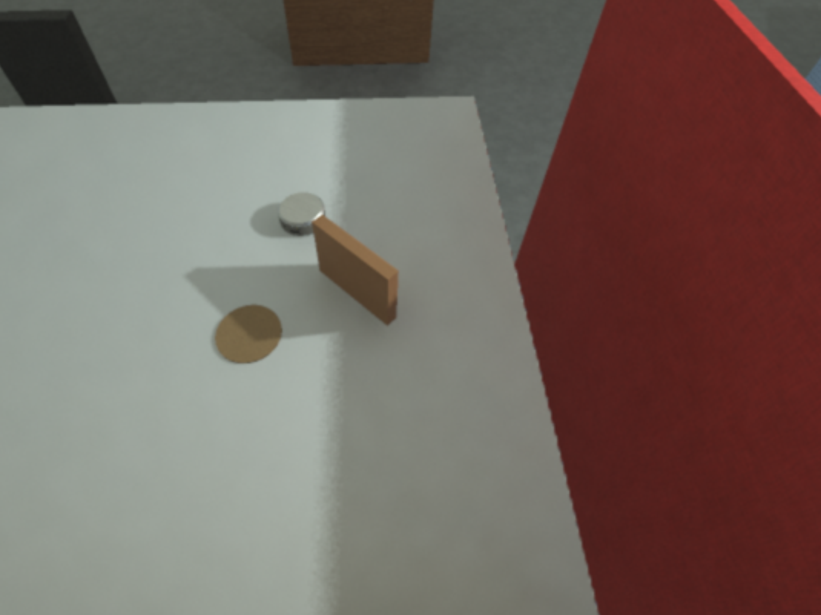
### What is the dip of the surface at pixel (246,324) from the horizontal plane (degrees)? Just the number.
0

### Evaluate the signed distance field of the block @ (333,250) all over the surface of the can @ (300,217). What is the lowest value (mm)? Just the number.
73

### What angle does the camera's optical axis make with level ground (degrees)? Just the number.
57

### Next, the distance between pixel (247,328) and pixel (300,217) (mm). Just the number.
224

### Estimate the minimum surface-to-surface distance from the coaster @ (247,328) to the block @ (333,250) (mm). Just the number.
108

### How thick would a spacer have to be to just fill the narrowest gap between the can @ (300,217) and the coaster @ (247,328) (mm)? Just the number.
155

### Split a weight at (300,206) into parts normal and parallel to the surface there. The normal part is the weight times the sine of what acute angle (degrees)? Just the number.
90

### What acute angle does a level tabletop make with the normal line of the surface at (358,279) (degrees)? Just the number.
0

